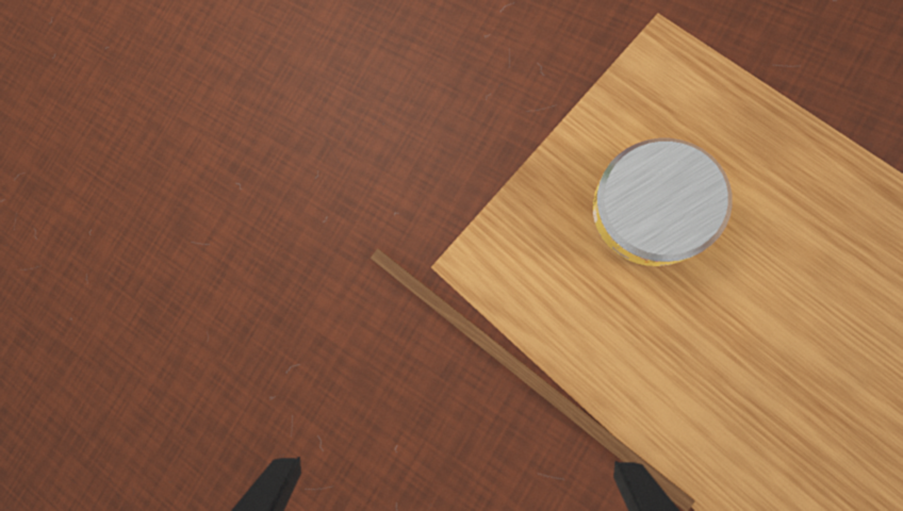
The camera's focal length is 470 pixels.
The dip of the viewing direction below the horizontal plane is 77 degrees.
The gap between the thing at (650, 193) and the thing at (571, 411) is 10.5 centimeters.
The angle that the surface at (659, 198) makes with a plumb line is 90 degrees.
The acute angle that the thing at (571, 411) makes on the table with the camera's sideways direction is 38 degrees.
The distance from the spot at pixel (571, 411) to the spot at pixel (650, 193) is 16.0 centimeters.
